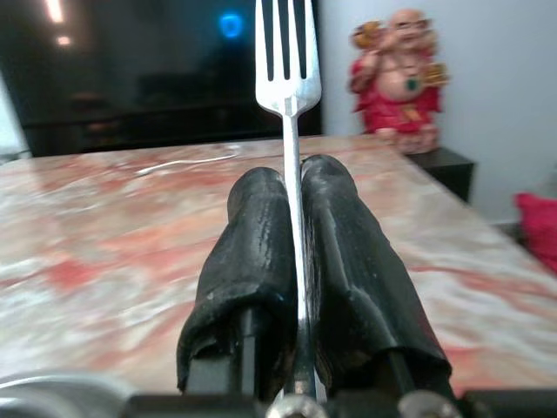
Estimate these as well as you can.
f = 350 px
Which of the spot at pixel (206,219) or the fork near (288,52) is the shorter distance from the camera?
the fork near (288,52)
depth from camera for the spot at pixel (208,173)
63.0 centimetres
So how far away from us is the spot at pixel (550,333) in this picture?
25.0 centimetres
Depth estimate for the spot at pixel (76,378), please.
19.9 centimetres
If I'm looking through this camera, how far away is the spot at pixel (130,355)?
25.4 centimetres
